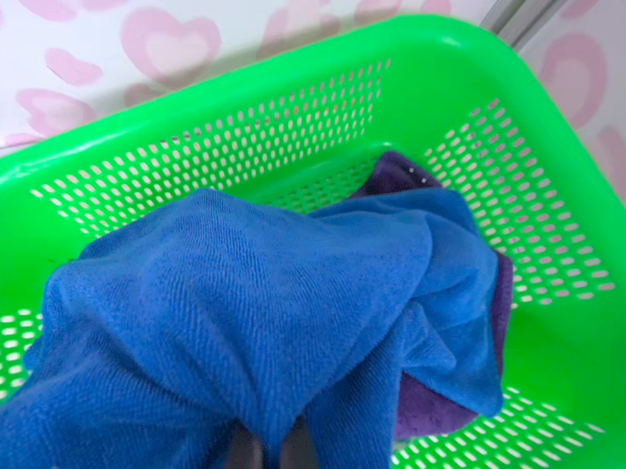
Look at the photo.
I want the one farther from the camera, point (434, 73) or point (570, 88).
point (570, 88)
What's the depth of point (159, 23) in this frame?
210 mm
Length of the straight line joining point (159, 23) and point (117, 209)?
129 mm
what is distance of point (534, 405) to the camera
217 mm
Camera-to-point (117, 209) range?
206 mm
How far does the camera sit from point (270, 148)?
236 mm
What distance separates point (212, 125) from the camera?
190 mm
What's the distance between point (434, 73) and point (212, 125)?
160 mm
